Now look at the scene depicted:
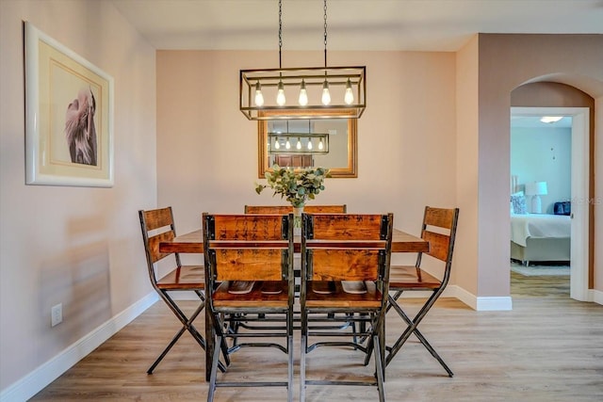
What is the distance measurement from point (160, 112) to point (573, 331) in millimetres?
4025

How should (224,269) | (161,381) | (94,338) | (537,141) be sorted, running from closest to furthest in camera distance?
(224,269), (161,381), (94,338), (537,141)

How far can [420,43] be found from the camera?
3244 mm

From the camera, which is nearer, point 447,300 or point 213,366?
point 213,366

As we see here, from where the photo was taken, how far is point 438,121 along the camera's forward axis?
3395mm

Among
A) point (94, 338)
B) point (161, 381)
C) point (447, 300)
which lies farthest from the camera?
point (447, 300)

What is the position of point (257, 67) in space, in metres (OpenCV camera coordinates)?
(-0.44, -1.35, 3.38)

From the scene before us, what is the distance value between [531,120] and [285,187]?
6585 mm

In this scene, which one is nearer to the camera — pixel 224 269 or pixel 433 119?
pixel 224 269

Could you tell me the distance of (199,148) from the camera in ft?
11.1

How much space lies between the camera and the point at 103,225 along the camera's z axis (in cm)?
240

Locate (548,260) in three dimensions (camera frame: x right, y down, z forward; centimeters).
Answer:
(353, 85, 477)

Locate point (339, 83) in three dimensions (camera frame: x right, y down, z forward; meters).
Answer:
(0.27, -0.82, 2.32)

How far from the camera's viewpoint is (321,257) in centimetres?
155

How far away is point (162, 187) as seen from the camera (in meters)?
3.36

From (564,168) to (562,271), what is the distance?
4.01 m

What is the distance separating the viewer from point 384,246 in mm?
1551

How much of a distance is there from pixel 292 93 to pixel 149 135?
1.45 metres

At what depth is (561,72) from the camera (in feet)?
9.95

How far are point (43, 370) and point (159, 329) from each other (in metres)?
0.84

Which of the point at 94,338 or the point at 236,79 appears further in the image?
the point at 236,79

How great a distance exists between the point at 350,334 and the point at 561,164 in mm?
7903

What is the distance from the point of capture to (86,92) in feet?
7.20
